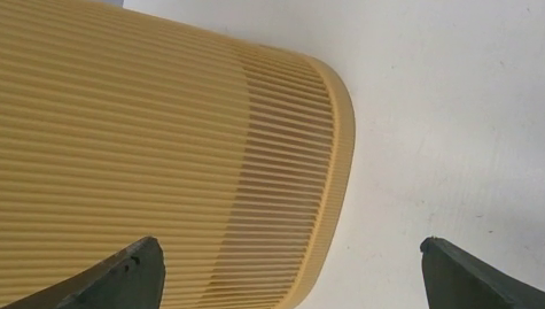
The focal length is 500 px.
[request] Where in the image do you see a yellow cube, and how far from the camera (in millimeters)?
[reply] There isn't a yellow cube in this view.
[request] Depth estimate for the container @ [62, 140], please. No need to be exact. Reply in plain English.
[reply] 258 millimeters or so.
